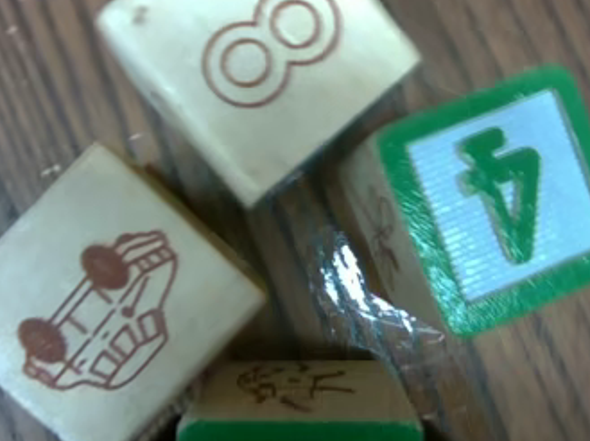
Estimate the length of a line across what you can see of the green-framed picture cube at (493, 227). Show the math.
Actual size ≈ 2.9 cm
Edge pixels: (447, 104), (525, 311)
Size in the image = sqrt((525 - 447)^2 + (311 - 104)^2) = 221 px
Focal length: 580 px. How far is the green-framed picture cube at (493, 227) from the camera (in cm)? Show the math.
Depth = focal length * actual size / size in the image = 580 * 2.9 / 221 = 7.6 cm
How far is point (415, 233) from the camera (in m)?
0.075
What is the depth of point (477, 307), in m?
0.076
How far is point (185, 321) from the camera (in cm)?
7.3
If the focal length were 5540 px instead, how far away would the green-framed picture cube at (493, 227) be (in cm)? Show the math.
Depth = focal length * actual size / size in the image = 5540 * 2.9 / 221 = 72.7 cm
